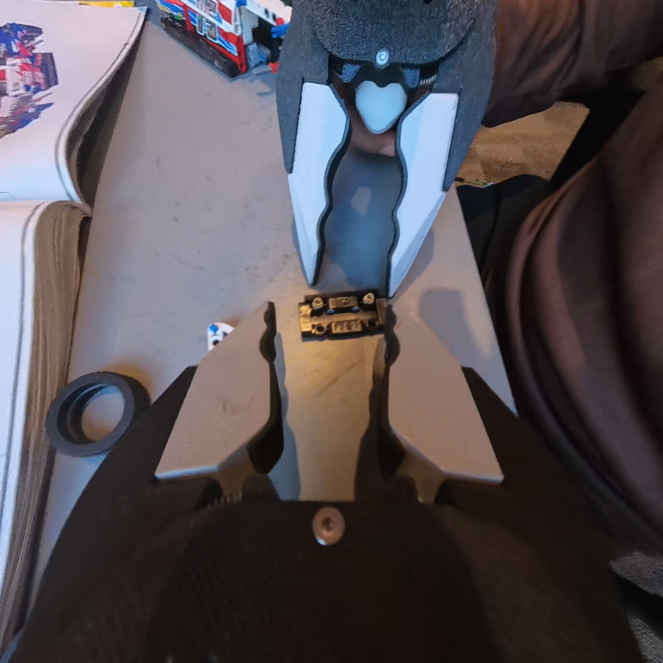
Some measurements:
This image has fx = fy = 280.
* **depth of the surface at (474, 298):** 7.5 inches.
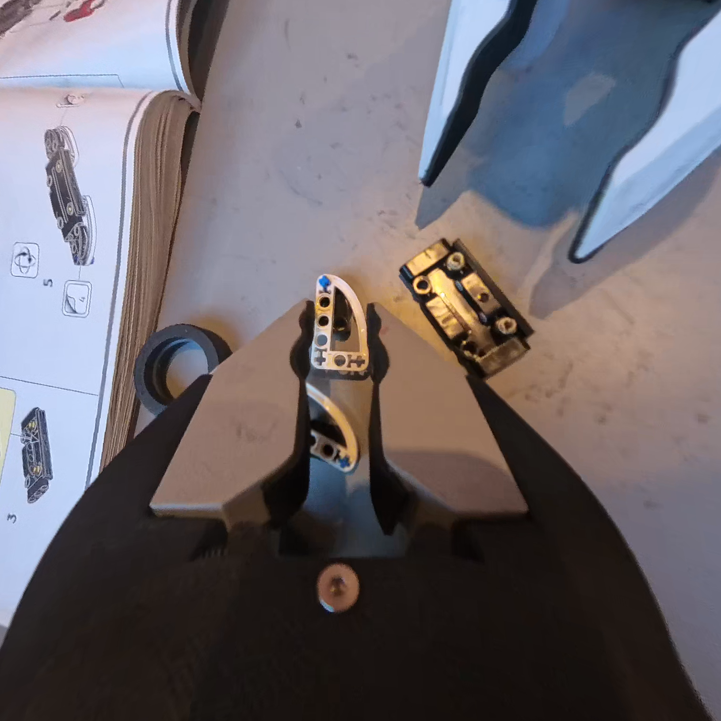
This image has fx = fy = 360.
* **depth of the surface at (62, 172):** 5.9 inches.
